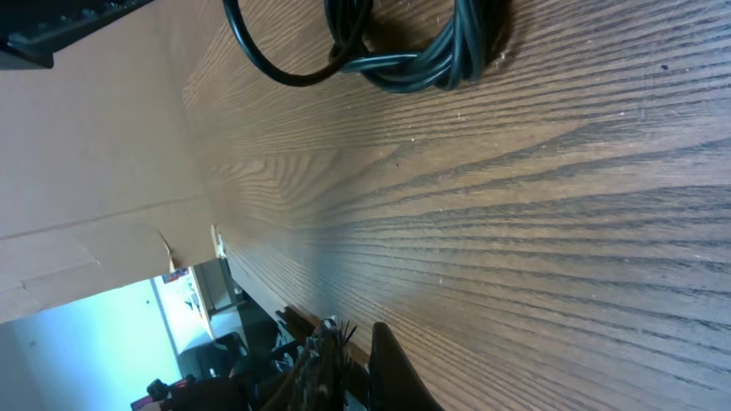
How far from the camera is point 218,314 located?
3.723m

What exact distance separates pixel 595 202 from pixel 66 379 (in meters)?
4.685

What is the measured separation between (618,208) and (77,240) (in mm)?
895

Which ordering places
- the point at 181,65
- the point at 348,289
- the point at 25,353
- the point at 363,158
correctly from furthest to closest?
the point at 25,353 > the point at 181,65 > the point at 348,289 > the point at 363,158

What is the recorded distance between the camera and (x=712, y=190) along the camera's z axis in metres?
0.103

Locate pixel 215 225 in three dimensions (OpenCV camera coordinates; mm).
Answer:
(-345, 51, 866)

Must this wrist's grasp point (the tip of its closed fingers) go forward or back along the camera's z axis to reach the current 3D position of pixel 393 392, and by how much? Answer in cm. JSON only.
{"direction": "back", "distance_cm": 3.5}

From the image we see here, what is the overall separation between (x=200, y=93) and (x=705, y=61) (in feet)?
2.177

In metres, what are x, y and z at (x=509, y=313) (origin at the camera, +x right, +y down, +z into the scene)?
(0.071, 0.053, 0.179)

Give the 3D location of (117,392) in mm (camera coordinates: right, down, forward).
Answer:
(-2443, 1876, 3649)

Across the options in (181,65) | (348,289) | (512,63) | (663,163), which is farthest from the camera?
(181,65)

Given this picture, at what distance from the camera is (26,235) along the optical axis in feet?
2.265

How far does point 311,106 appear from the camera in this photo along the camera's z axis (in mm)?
296

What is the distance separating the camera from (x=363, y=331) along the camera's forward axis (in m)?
0.328

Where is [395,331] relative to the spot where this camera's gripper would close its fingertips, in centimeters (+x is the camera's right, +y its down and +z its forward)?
(2.5, 6.2, 18.4)

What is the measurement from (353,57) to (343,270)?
192mm

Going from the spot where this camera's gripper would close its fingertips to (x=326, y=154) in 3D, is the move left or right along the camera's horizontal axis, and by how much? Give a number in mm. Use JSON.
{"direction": "left", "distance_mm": 29}

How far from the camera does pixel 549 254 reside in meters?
0.152

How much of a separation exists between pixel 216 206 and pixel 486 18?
748 mm

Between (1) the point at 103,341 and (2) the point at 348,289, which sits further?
(1) the point at 103,341

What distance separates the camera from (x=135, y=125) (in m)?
0.781

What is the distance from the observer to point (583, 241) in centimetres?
13.8

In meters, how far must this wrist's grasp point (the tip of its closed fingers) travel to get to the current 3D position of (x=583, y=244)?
0.096

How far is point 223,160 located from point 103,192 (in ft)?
1.078

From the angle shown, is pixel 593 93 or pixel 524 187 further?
pixel 524 187

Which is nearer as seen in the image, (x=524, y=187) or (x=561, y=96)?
(x=561, y=96)

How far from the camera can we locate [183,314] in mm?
3920
